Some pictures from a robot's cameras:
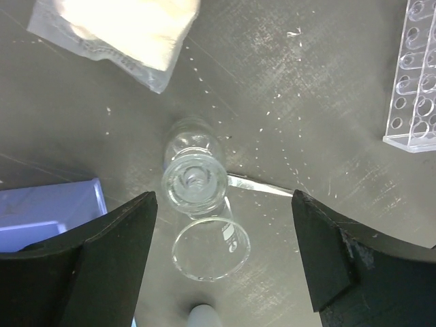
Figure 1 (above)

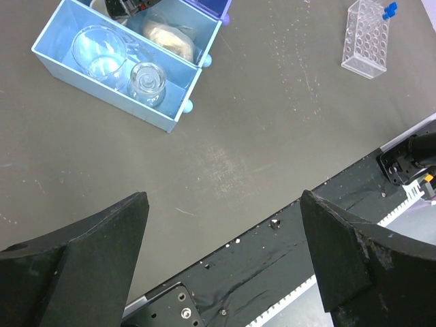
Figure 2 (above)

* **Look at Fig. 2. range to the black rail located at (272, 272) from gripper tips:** 303 mm
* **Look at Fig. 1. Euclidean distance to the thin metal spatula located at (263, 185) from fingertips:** 118 mm
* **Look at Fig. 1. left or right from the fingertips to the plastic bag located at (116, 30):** Left
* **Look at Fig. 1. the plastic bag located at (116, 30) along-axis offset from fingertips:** 106 mm
